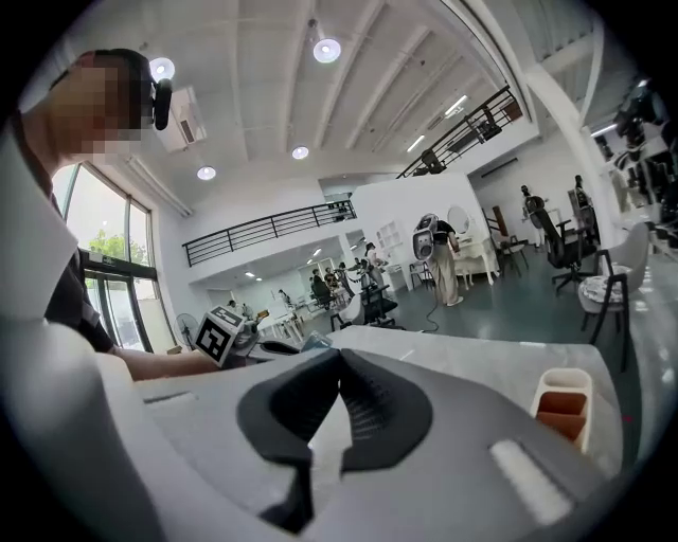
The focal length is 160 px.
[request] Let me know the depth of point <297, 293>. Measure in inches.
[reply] About 310.1 in.
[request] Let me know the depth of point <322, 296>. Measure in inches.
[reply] About 201.4 in.
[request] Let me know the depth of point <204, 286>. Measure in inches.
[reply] About 198.6 in.
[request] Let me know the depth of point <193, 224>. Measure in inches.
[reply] About 171.6 in.
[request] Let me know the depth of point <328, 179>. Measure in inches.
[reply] About 257.0 in.
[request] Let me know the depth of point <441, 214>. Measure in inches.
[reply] About 123.2 in.
